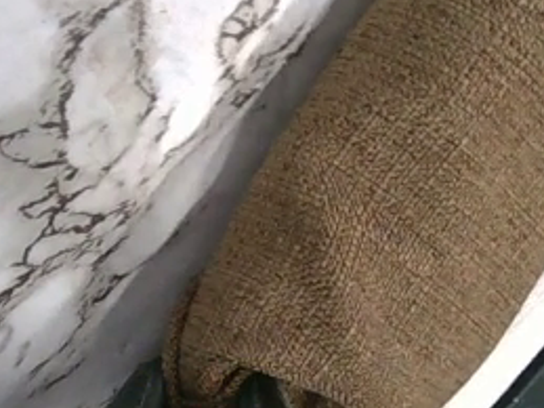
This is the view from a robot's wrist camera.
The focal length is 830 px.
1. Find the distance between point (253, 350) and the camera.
About 12.7 centimetres
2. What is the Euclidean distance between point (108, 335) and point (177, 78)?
About 4.7 centimetres
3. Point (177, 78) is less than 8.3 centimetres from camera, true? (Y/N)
N
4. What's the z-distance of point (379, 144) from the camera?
About 12.6 centimetres
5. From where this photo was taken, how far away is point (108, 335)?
About 14.0 centimetres
